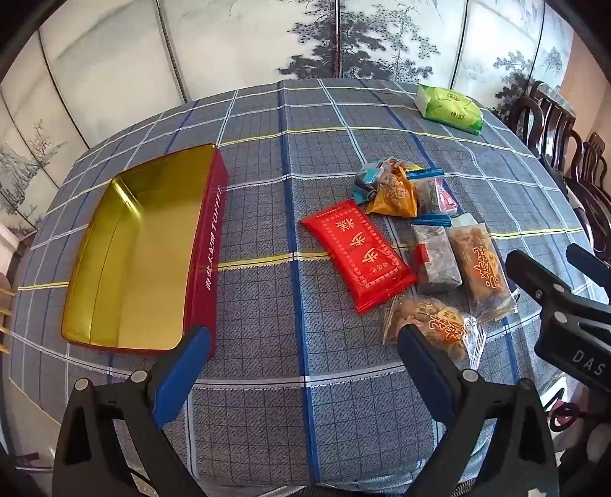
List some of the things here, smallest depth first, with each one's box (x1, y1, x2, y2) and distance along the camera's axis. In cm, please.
1. clear plastic snack bag: [383, 295, 485, 369], 15.2 cm
2. clear plastic snack bag: [446, 224, 516, 321], 15.8 cm
3. clear plastic snack bag: [412, 225, 462, 294], 17.7 cm
4. red snack package: [301, 199, 417, 313], 19.0 cm
5. clear plastic snack bag: [411, 176, 458, 215], 20.0 cm
6. orange snack package: [366, 161, 417, 218], 21.3 cm
7. gold and red box: [62, 145, 228, 354], 21.7 cm
8. blue snack package: [352, 160, 384, 204], 22.7 cm
9. green tissue pack: [415, 84, 483, 135], 30.9 cm

